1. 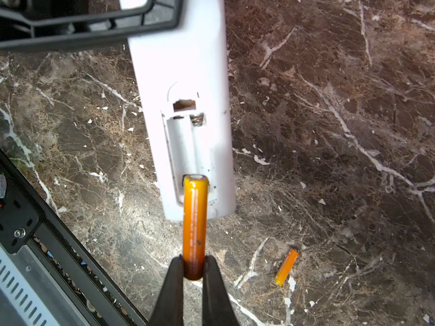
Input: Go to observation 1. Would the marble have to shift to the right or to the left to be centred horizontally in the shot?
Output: left
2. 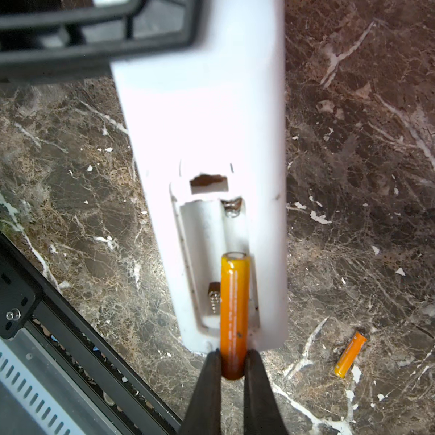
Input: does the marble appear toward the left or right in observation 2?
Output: right
